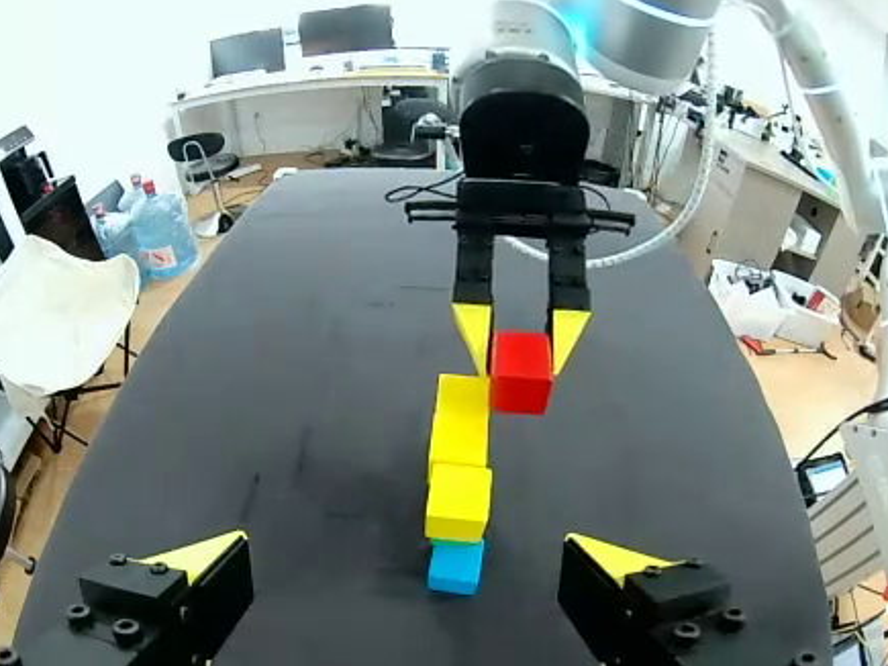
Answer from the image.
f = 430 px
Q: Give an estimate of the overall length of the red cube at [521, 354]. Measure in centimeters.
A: I'd guess 4.2 cm.
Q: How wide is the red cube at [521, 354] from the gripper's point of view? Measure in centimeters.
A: My estimate is 3.0 cm.
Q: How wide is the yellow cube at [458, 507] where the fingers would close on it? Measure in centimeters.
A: Something like 3.0 cm.
